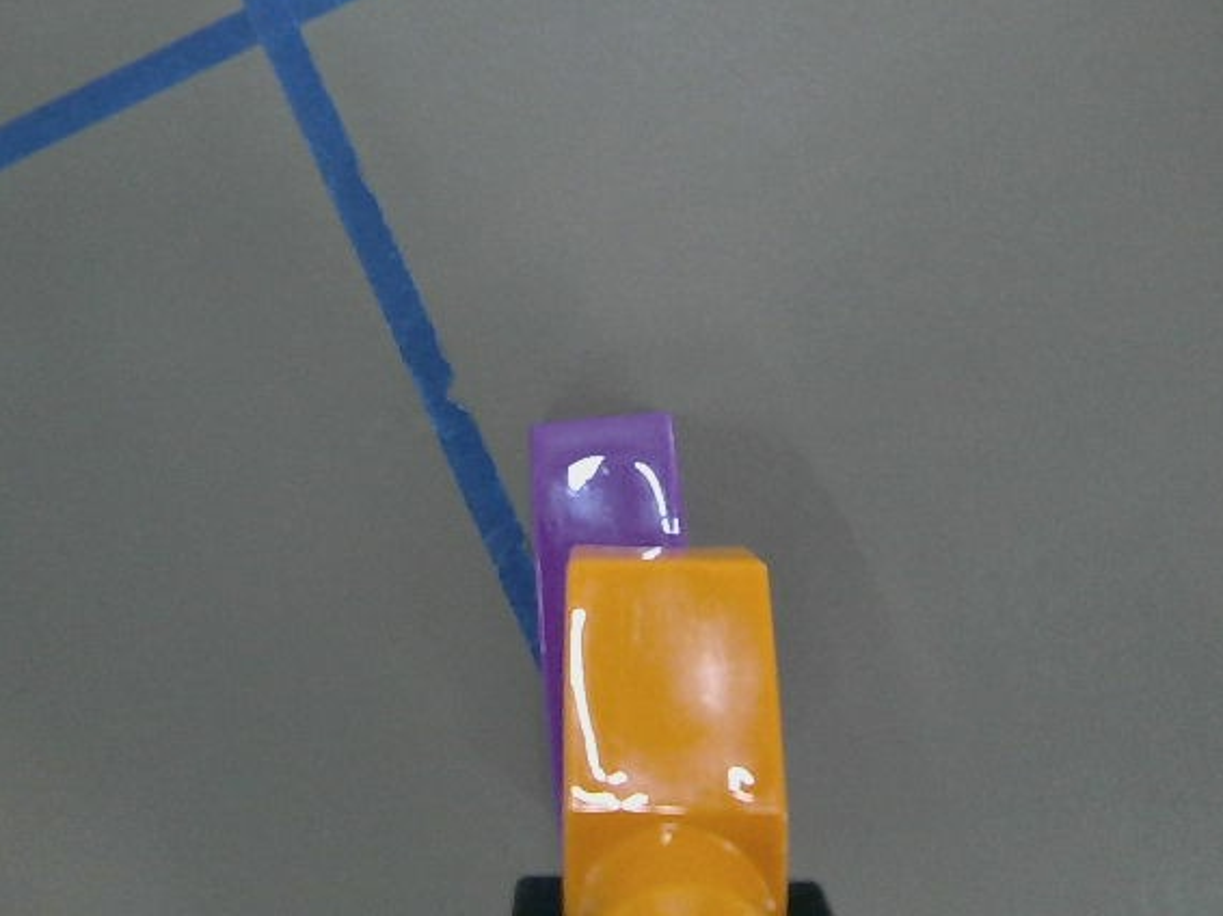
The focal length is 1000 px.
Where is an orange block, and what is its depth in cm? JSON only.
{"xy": [675, 798], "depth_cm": 14.4}
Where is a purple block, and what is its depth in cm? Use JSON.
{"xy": [608, 478], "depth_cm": 21.0}
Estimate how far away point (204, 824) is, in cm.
23.3
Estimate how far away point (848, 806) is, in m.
0.225
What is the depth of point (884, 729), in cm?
22.6
